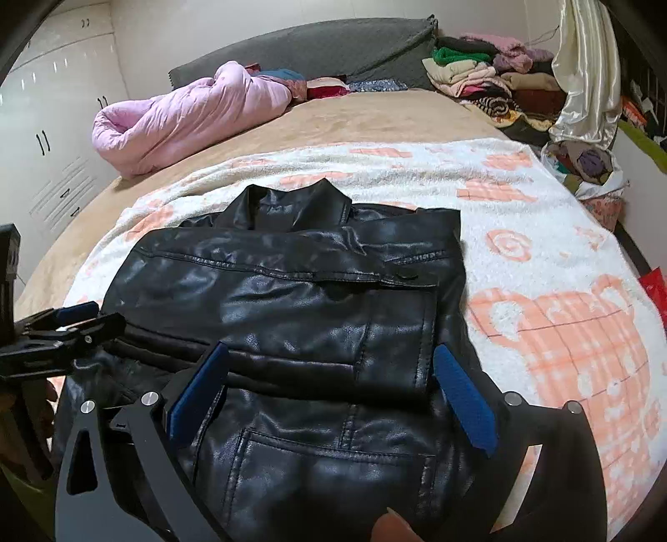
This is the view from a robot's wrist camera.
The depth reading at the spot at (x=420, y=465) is twelve centimetres.
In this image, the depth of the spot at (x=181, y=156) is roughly eighty-one centimetres.
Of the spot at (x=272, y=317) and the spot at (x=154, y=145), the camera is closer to the spot at (x=272, y=317).
